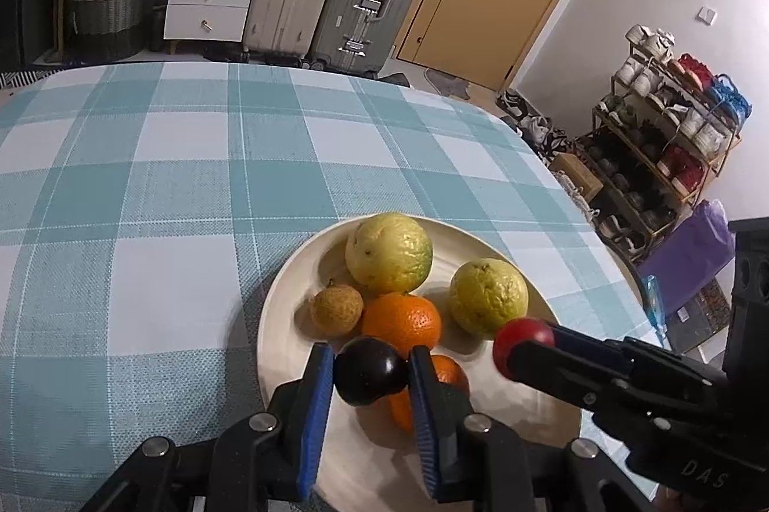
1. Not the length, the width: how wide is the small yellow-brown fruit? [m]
about 0.027 m
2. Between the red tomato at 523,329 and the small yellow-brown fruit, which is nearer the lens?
the red tomato
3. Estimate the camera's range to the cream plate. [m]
about 0.149 m
